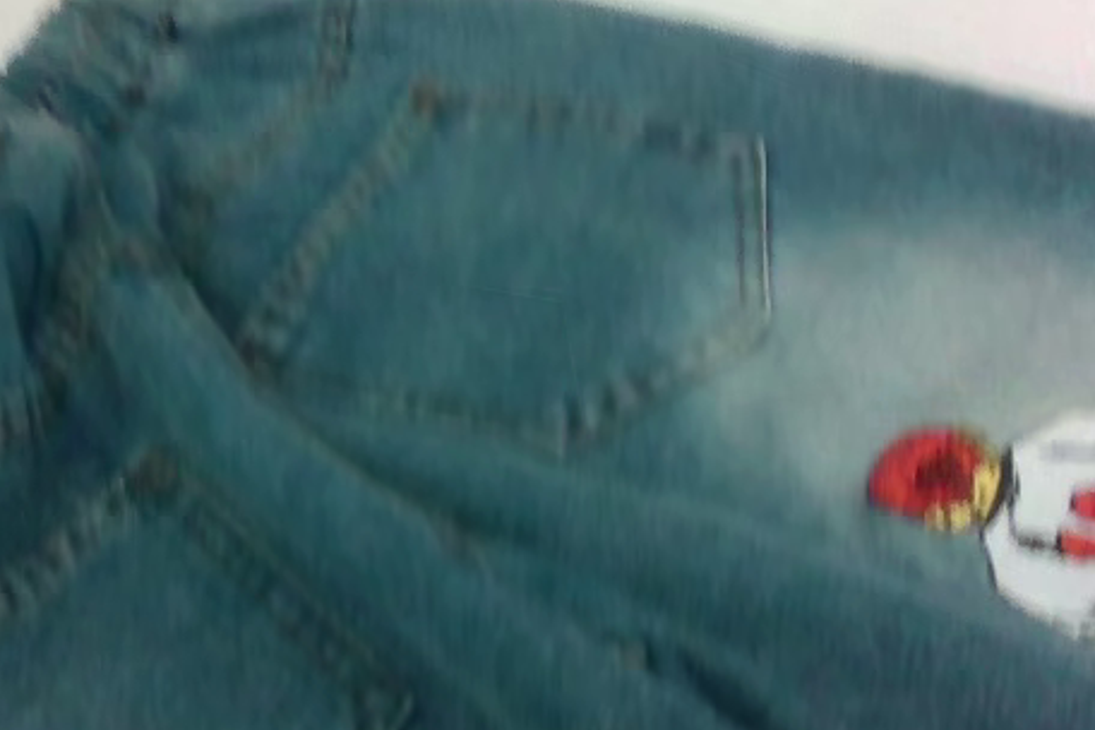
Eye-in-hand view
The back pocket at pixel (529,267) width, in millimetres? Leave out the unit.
132
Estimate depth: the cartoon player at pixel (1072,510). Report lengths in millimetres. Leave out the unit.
312
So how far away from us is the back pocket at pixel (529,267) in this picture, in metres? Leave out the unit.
0.388
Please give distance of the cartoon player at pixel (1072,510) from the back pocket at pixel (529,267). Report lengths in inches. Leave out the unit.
5.7
